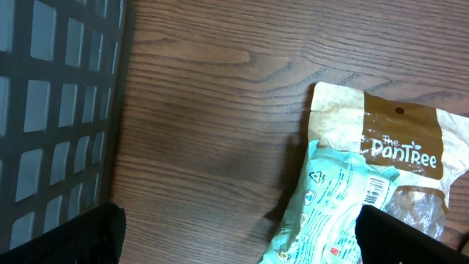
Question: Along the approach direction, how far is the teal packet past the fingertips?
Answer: Only counting the approach direction, the teal packet is forward of the fingertip plane by 7.4 cm.

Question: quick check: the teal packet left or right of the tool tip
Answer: From the hand's current position, the teal packet is to the right.

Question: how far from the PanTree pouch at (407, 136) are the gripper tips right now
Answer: The PanTree pouch at (407, 136) is located 17.8 cm from the end effector's fingertips.

